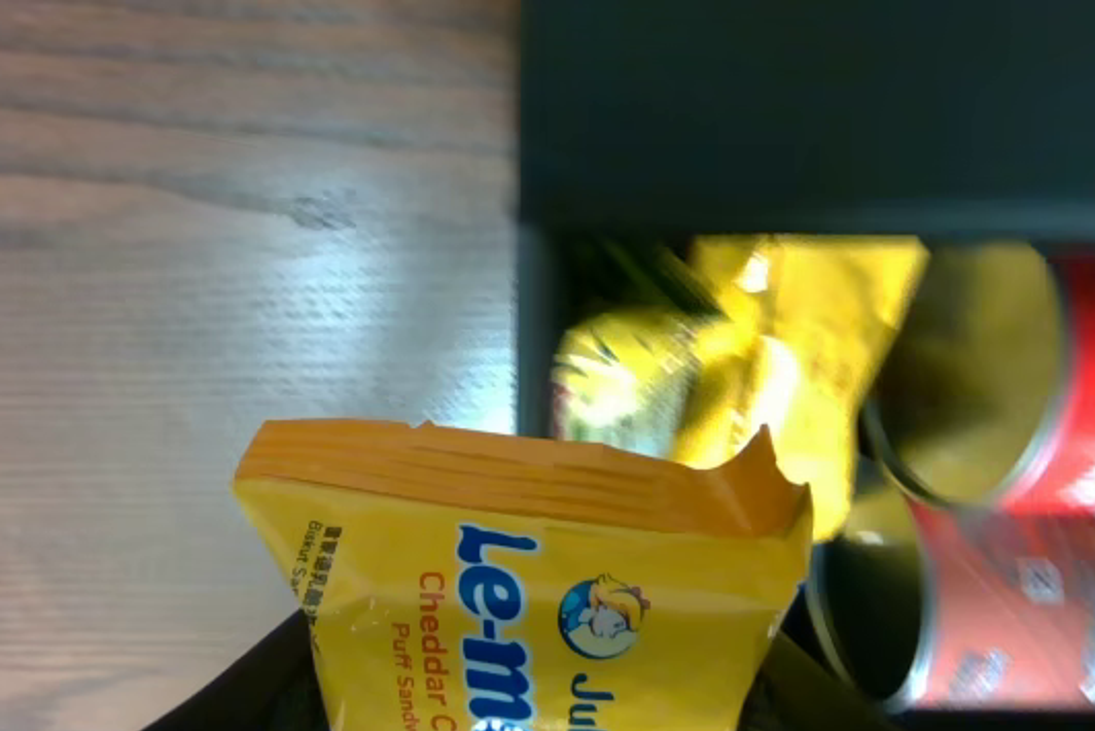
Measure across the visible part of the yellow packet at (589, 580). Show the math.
Physical span: about 5.1 cm
Edge pixels: (291, 580), (797, 580)
Apparent span = 797 - 291 = 506 px
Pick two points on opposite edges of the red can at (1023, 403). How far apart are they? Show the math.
Physical span: about 5.2 cm
Edge pixels: (1019, 512), (1031, 250)
Apparent span = sqrt((1031 - 1019)^2 + (512 - 250)^2) = 262 px
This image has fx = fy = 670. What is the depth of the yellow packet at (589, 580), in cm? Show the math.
Depth = focal length * physical span / apparent span = 670 * 5.1 / 506 = 6.8 cm
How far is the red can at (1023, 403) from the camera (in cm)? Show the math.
Depth = focal length * physical span / apparent span = 670 * 5.2 / 262 = 13.3 cm
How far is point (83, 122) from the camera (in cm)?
15.2
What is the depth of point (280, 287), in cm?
17.5
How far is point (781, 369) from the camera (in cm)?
15.9
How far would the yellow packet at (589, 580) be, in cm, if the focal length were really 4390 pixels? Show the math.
Depth = focal length * physical span / apparent span = 4390 * 5.1 / 506 = 44.2 cm
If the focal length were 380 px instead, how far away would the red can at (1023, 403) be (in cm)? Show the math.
Depth = focal length * physical span / apparent span = 380 * 5.2 / 262 = 7.5 cm
